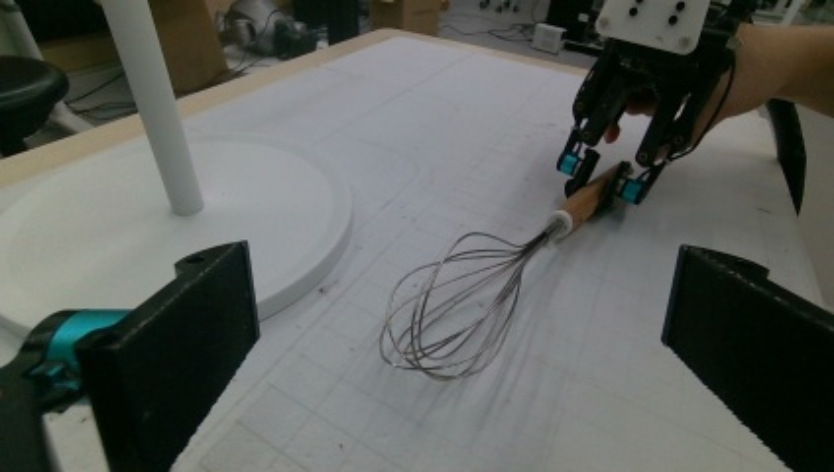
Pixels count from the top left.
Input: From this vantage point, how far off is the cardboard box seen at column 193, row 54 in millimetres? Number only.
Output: 1999
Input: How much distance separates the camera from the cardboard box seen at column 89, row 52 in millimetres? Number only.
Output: 2159
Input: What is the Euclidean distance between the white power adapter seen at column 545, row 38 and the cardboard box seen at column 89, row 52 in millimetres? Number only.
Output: 2795
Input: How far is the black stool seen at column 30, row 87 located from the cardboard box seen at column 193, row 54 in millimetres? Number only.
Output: 1225
